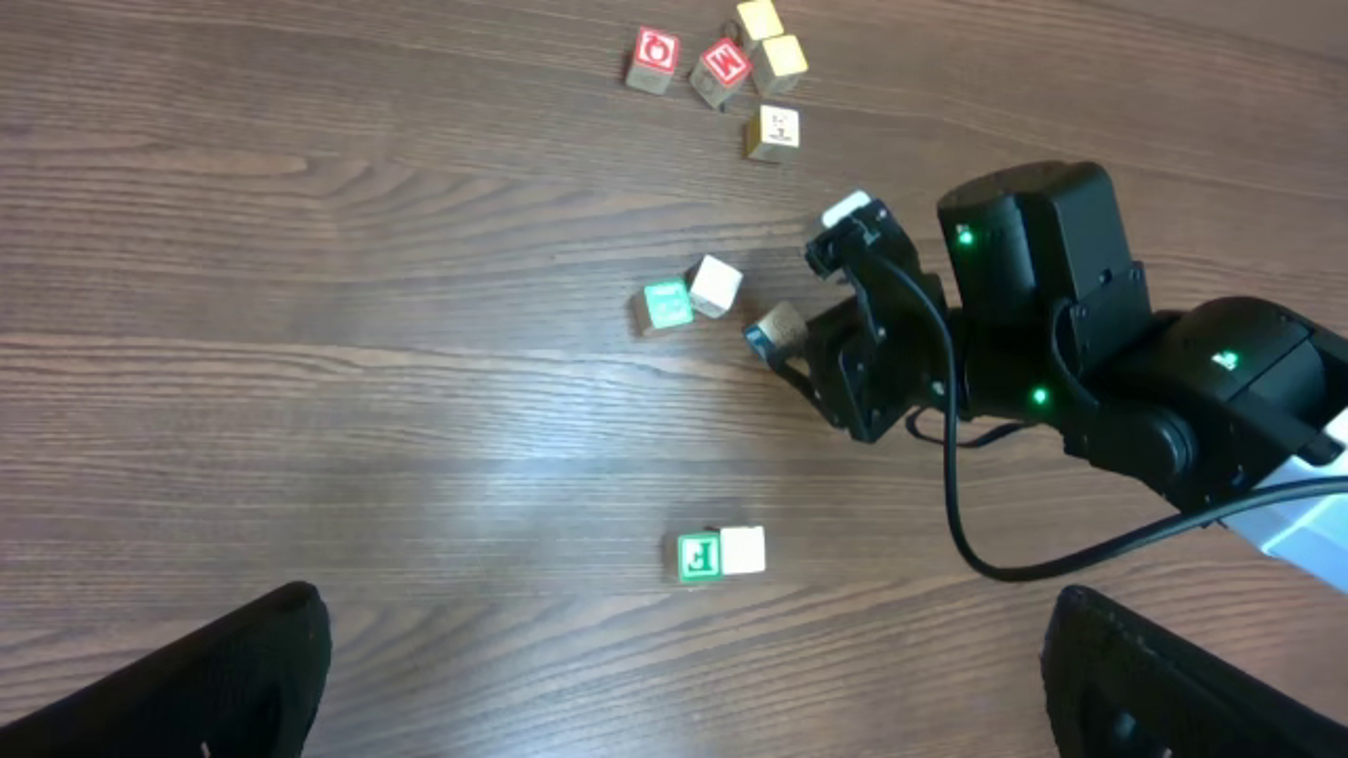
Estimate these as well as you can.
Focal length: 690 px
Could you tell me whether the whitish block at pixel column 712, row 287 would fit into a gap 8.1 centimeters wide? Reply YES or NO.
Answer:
YES
